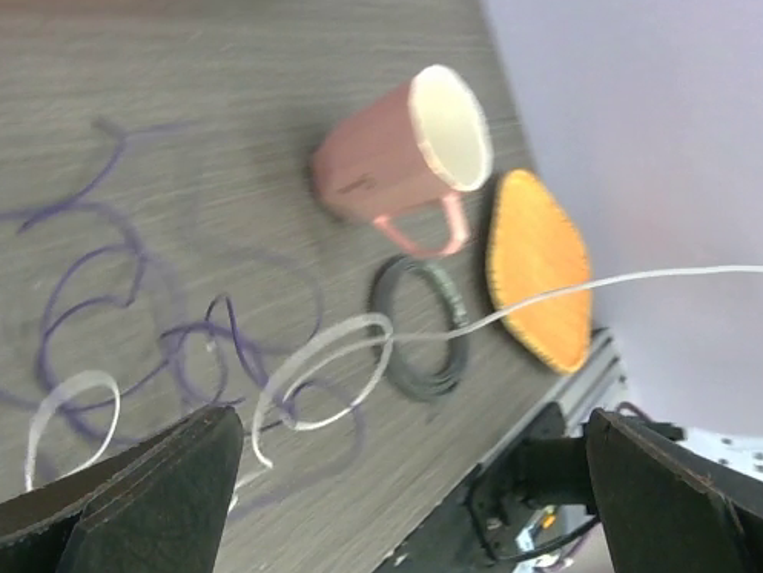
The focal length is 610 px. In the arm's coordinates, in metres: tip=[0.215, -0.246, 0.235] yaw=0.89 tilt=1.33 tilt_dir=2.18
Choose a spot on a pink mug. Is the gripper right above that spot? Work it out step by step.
Pink mug: at (409, 154)
Where the gripper would land: (64, 478)
Gap right in the picture ≈ 0.125 m
Gap up in the picture ≈ 0.199 m
Picture right, in the arm's axes = (cos(yaw), sin(yaw)) = (cos(0.89), sin(0.89)) = (0.629, 0.777)
Picture up, in the arm's axes = (-sin(yaw), cos(yaw)) = (-0.777, 0.629)
Move = gap right * picture right + gap up * picture up = 0.125 * (0.629, 0.777) + 0.199 * (-0.777, 0.629) = (-0.076, 0.222) m
New position = tip + move = (0.215, -0.246) + (-0.076, 0.222) = (0.139, -0.024) m
Length of the move = sqrt((-0.076)^2 + 0.222^2) = 0.235 m
Lined up (within 0.02 m)? 0.235 >= 0.02, so no
